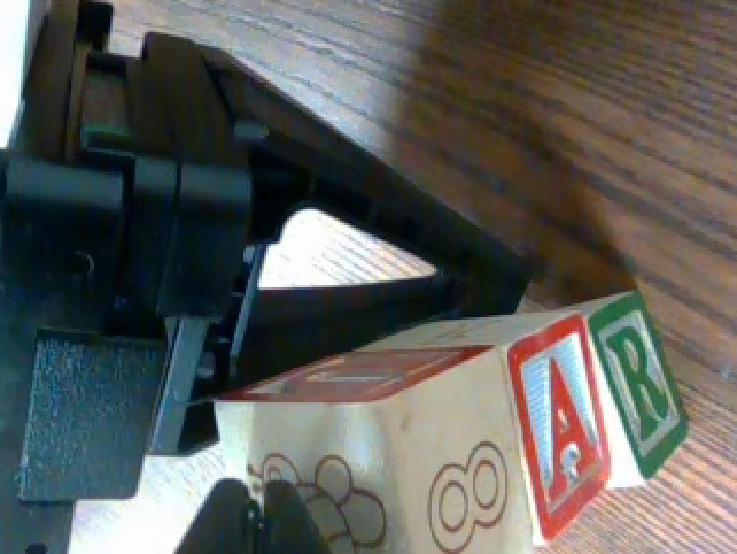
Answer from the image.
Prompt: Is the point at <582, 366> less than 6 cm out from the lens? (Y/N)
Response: N

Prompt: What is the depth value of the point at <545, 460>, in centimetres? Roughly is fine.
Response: 12

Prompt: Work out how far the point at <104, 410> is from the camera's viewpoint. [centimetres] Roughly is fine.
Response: 9

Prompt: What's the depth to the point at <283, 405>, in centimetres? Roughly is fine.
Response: 9

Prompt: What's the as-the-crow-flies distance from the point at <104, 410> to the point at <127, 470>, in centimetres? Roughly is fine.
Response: 1

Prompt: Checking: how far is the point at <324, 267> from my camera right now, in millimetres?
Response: 204

